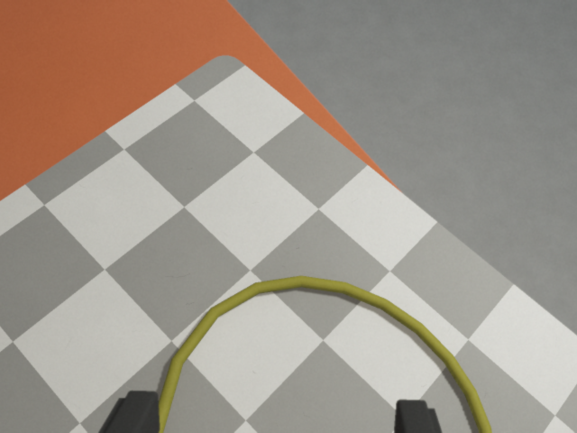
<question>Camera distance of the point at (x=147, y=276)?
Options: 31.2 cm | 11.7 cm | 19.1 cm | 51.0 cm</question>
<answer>31.2 cm</answer>
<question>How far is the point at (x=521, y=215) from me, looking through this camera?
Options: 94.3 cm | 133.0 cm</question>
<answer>133.0 cm</answer>
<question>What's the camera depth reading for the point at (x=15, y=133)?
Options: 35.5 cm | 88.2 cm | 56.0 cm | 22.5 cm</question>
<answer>35.5 cm</answer>
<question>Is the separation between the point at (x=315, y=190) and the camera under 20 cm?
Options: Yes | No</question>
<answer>No</answer>
